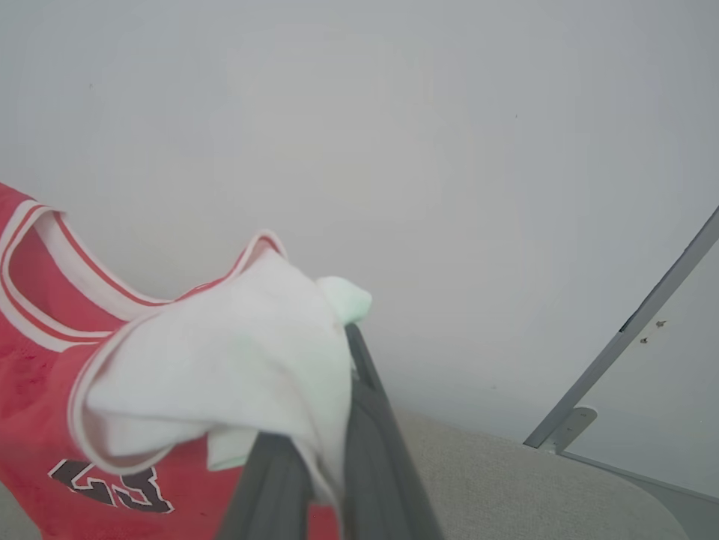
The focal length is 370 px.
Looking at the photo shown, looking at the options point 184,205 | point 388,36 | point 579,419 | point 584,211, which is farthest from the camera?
point 579,419

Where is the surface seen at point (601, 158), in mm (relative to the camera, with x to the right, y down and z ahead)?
(259, -119, 421)

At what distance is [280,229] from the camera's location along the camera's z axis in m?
0.56

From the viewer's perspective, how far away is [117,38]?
1.393 ft

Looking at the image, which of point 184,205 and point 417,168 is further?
point 184,205

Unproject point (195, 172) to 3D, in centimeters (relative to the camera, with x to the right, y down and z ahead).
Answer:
(-24.1, -14.3, 52.8)

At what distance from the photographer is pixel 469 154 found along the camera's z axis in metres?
0.44

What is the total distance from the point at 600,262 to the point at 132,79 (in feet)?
2.13

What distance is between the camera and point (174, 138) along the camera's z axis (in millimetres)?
500

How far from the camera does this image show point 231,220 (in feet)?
1.87

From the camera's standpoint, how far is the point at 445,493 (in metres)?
0.43

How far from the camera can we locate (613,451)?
0.76m

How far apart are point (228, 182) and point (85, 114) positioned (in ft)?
0.77

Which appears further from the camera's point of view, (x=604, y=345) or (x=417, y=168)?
(x=604, y=345)

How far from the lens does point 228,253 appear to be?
0.61 m

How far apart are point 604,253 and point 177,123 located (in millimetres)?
580

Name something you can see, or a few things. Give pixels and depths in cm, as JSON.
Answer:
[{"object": "grey metal strut", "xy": [675, 274], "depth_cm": 51.5}]

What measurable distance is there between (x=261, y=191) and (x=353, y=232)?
0.15 m
